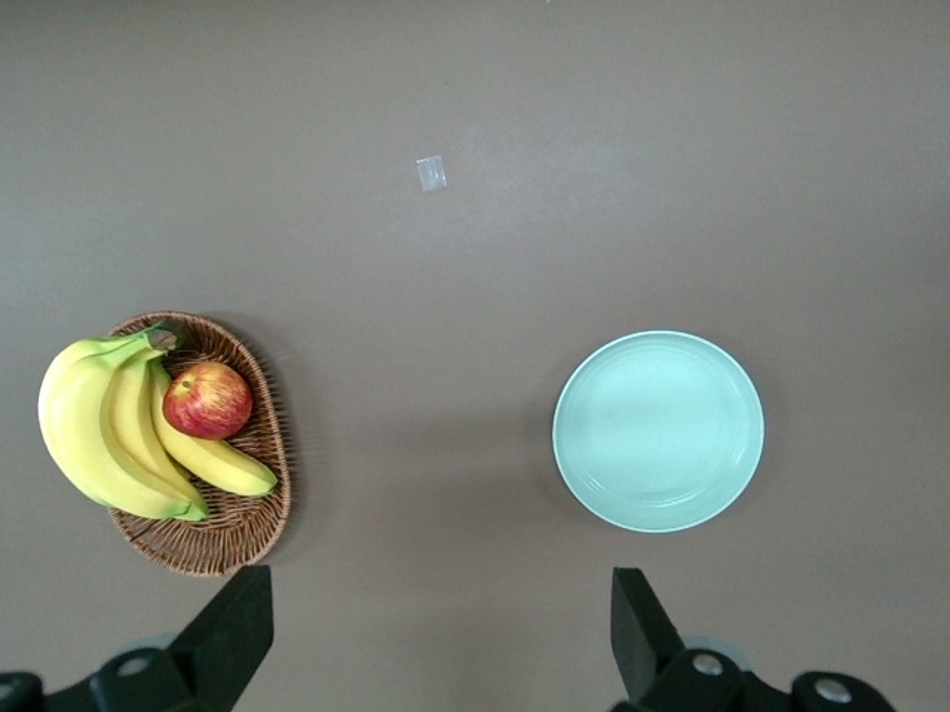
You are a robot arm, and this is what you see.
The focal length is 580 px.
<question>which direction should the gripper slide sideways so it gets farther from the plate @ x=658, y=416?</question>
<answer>left</answer>
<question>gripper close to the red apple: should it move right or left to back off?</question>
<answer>right</answer>
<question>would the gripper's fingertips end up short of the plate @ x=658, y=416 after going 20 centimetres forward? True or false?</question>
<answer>true</answer>
